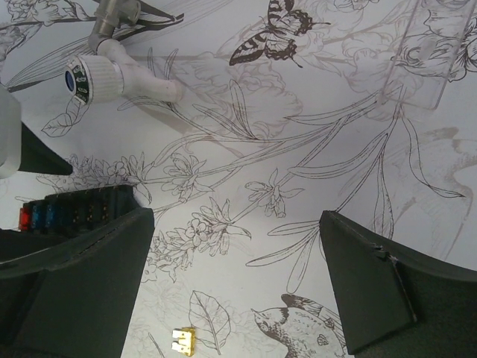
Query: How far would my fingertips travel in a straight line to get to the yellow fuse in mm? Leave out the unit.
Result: 138
